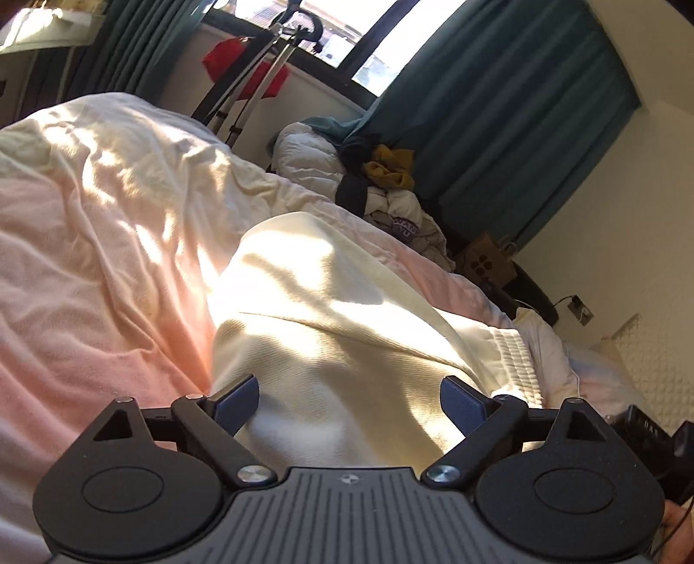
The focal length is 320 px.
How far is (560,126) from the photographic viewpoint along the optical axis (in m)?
1.589

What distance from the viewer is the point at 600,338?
1.444 metres

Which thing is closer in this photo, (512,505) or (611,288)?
(512,505)

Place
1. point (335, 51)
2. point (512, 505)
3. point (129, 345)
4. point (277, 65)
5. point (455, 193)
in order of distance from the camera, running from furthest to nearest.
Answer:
point (455, 193) > point (335, 51) > point (277, 65) > point (129, 345) > point (512, 505)

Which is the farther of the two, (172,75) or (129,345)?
(172,75)

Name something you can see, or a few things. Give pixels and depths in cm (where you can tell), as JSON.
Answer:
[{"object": "metal stand", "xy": [272, 80]}, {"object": "cream knit garment", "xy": [329, 312]}, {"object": "pink bedsheet", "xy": [86, 260], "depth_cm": 18.0}]

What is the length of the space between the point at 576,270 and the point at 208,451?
2300mm

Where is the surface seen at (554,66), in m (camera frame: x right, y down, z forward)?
(1.258, -1.449, 1.297)

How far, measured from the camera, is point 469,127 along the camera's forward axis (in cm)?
156.4

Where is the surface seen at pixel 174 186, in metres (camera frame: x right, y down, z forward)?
(-0.189, -0.127, 0.304)

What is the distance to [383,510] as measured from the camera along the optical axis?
0.172ft

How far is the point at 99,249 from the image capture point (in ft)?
0.610

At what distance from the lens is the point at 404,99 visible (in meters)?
1.347

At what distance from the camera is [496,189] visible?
1858mm

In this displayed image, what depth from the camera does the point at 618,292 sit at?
4.688 ft

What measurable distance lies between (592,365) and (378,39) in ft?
6.070

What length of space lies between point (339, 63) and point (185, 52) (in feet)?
2.759

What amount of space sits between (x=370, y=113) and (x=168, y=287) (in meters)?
1.439
